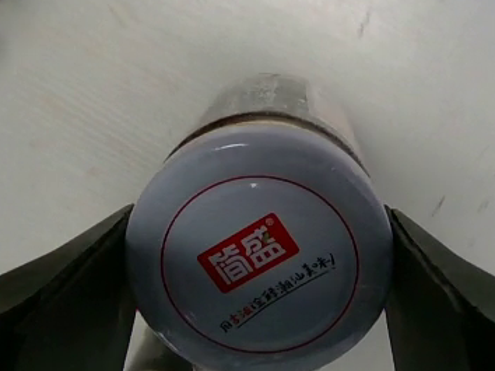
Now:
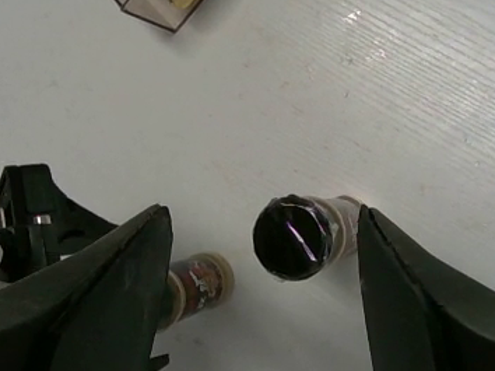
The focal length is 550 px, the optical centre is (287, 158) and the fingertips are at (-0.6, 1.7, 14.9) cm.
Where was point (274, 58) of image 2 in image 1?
[73, 134]
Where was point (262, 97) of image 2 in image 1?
[66, 189]
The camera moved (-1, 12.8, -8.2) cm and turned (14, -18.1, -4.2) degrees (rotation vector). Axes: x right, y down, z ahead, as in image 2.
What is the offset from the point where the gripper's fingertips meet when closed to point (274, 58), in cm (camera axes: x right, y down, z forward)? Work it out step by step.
Match in image 1: (73, 134)
Lens distortion: small
Without the rotation = (73, 134) rotated by (-14, 18.1, 4.2) degrees = (253, 259)
Disparity in y = 259 - 58 = 201 px
Pixels from centre = 259 - 158 = 101 px
Depth = (focal length * move down - pixels from centre * move ahead) / disparity = (550 * 12.8 - 101 * (-8.2)) / 201 = (7040 - (-828.2)) / 201 = 7868.2 / 201 = 39.1 cm
Right of the camera = (x - centre x) * depth / focal length = (274 - 287) * 39.1 / 550 = -0.9 cm
Down from the camera = (y - centre y) * depth / focal length = (58 - 158) * 39.1 / 550 = -7.1 cm
Offset = (right, down, depth) - fingertips = (-0.9, -7.1, 39.1) - (-0.6, 1.7, 14.9) = (-0.3, -8.8, 24.2) cm
Between the fingers? no
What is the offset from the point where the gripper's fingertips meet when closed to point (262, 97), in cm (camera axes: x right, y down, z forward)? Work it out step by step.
Match in image 1: (66, 189)
Lens distortion: small
Without the rotation = (66, 189) rotated by (-14, 18.1, 4.2) degrees = (240, 312)
Disparity in y = 312 - 97 = 215 px
Pixels from centre = 312 - 158 = 154 px
Depth = (focal length * move down - pixels from centre * move ahead) / disparity = (550 * 12.8 - 154 * (-8.2)) / 215 = (7040 - (-1262.8)) / 215 = 8302.8 / 215 = 38.6 cm
Right of the camera = (x - centre x) * depth / focal length = (262 - 287) * 38.6 / 550 = -1.8 cm
Down from the camera = (y - centre y) * depth / focal length = (97 - 158) * 38.6 / 550 = -4.3 cm
Offset = (right, down, depth) - fingertips = (-1.8, -4.3, 38.6) - (-0.6, 1.7, 14.9) = (-1.2, -6.0, 23.7) cm
Between the fingers? no
